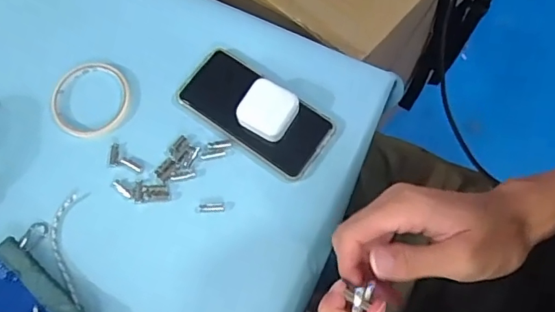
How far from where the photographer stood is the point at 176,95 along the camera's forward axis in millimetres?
547

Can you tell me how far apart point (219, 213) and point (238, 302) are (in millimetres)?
90

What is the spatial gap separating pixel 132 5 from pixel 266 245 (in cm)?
33.1

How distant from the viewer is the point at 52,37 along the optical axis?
590 mm

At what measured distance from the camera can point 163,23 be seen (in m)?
0.58

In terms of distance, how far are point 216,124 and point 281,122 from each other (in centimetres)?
7.2

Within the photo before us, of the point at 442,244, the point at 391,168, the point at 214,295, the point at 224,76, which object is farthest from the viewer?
the point at 391,168

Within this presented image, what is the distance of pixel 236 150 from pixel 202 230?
0.297 feet

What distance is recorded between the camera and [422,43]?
79.2 centimetres

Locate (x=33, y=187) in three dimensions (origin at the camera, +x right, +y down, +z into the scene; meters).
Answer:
(-0.261, 0.034, 0.531)

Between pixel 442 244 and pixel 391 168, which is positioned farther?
pixel 391 168

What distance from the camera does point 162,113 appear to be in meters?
0.55

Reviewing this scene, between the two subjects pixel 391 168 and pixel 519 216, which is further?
pixel 391 168

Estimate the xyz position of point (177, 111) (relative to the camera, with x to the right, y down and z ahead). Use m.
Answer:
(-0.110, -0.049, 0.547)

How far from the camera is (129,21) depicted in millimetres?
590

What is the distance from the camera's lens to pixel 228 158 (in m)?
0.53

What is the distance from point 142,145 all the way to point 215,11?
0.18 m

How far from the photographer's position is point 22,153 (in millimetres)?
543

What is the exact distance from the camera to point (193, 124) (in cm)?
54.2

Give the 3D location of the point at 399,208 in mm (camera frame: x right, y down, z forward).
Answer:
(77, 33, 314)

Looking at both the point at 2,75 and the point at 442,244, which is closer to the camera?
the point at 442,244

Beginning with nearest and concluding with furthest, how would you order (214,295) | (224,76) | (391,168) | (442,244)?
(442,244) → (214,295) → (224,76) → (391,168)

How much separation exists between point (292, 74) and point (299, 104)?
1.84 inches
